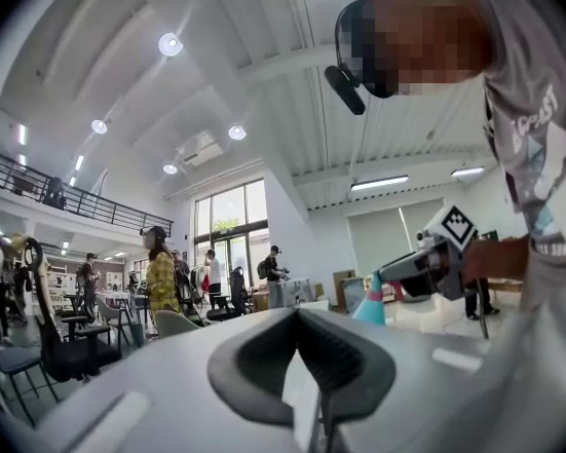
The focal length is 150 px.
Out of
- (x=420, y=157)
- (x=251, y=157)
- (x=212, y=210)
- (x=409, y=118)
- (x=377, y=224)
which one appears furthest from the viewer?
(x=212, y=210)

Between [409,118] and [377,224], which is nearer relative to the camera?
[409,118]

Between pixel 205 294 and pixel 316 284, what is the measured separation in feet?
12.950

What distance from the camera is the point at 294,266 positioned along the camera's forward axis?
176.81 inches

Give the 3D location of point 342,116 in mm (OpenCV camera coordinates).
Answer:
(721, -1378, 1603)

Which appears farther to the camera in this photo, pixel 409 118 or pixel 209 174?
pixel 209 174

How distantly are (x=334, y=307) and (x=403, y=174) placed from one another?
3.959 m

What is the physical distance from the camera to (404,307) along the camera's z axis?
8.849ft

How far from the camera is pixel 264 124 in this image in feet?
4.821

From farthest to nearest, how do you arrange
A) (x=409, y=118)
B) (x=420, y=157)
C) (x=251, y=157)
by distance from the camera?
(x=251, y=157), (x=420, y=157), (x=409, y=118)

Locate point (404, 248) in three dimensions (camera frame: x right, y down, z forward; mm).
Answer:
(3642, 637, 3841)

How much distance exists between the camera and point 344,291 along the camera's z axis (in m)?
3.476

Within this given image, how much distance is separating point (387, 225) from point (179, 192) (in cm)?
816.5

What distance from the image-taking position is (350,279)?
3.494 meters

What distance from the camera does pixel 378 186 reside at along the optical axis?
3.567m

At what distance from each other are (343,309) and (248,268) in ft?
10.902

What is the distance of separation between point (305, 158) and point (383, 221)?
11.087ft

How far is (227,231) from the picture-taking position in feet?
18.786

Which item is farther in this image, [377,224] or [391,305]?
[377,224]

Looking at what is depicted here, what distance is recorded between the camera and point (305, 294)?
12.556 ft

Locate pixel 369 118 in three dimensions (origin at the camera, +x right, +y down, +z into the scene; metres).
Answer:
(1.101, -1.423, 1.599)

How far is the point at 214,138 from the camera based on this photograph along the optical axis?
456.7 cm

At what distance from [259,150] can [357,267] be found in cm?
398.7
